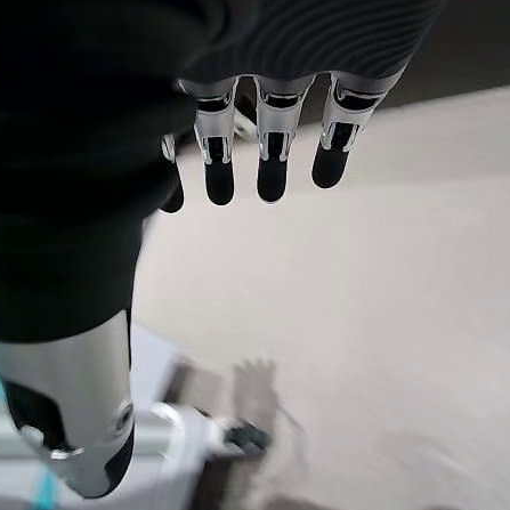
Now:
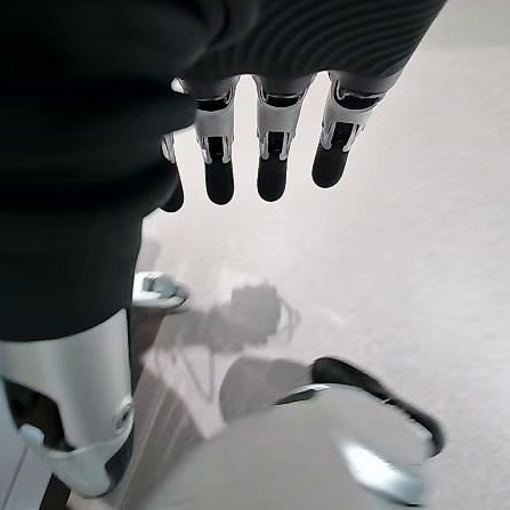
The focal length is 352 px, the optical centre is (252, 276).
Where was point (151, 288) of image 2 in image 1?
[232, 439]
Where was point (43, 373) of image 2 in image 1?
on the gripper
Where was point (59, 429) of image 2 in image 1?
on the gripper
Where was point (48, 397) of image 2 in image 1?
on the gripper
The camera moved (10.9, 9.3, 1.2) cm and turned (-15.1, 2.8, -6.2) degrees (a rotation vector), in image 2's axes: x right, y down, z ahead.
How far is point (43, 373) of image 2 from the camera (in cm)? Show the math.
Same point in image 1: it moves with the camera, so can't triangulate
Depth by eye ≈ 6.3 cm
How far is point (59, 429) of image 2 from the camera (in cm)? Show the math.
Same point in image 1: it moves with the camera, so can't triangulate
Depth by eye ≈ 7.1 cm
